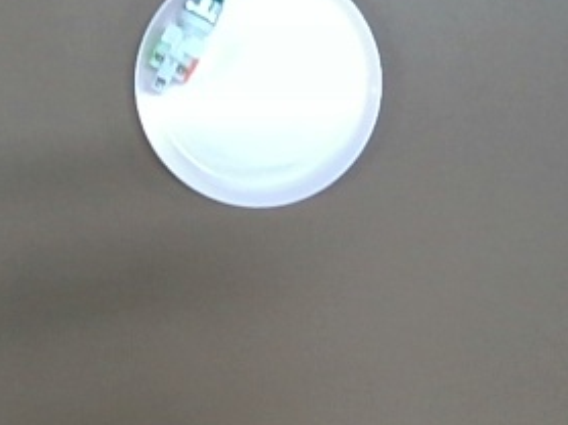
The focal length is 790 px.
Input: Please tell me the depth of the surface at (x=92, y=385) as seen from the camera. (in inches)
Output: about 25.5 in
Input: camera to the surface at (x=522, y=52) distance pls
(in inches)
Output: about 23.8 in
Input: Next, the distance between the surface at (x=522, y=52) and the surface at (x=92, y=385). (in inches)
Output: about 17.0 in
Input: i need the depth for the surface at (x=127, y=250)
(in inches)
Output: about 24.6 in
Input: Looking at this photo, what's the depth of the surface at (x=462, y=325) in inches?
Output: about 25.6 in
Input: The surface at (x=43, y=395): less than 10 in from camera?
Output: no
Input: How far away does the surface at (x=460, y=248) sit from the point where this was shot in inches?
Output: about 25.0 in
